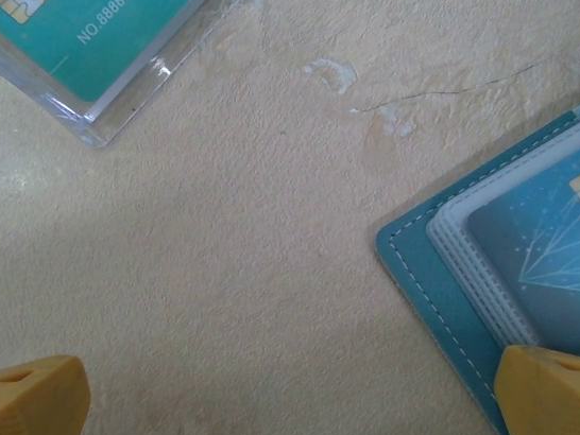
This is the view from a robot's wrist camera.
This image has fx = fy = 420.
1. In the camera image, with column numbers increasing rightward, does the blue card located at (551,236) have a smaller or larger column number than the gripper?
larger
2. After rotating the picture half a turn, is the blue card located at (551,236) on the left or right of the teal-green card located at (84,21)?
left
